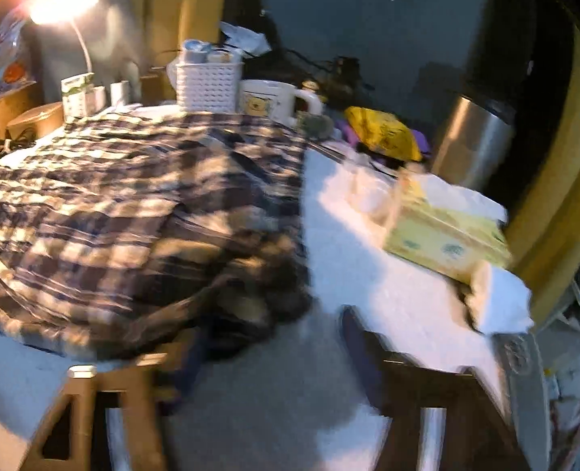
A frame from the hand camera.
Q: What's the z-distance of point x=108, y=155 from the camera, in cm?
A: ~25.4 cm
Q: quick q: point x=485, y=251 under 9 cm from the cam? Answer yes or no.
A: no
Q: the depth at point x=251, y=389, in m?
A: ~0.109 m
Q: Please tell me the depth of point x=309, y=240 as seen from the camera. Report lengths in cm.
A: ~20.1 cm
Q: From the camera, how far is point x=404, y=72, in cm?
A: ~47.0 cm
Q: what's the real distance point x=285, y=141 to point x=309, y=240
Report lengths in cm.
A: ~15.1 cm
